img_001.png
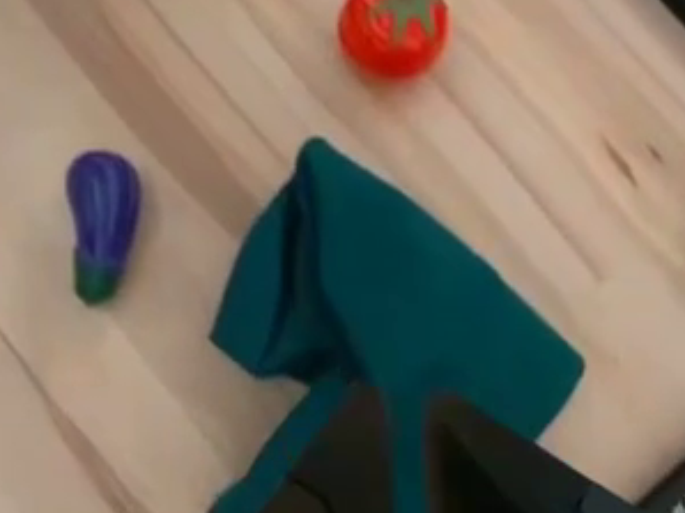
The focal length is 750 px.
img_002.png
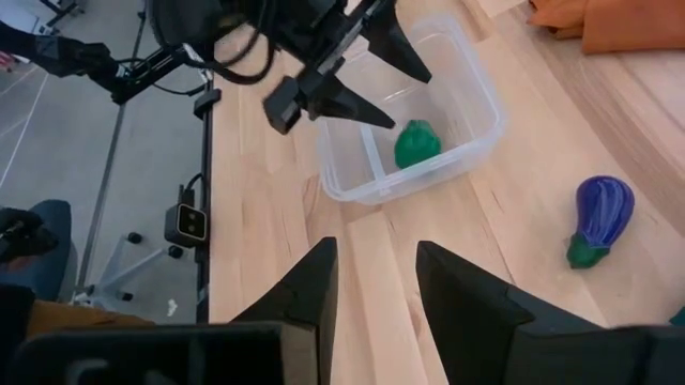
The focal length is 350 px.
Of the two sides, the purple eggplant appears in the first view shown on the left.
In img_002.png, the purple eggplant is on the right.
